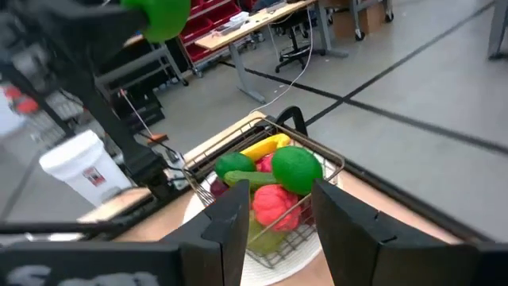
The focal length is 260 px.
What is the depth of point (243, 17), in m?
2.626
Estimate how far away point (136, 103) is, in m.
3.608
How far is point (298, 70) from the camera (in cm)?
317.9
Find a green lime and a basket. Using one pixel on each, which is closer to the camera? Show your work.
Green lime: at (297, 168), depth ≈ 38.0 cm
Basket: at (256, 123), depth ≈ 79.3 cm
Depths: 38.0 < 79.3
Answer: green lime
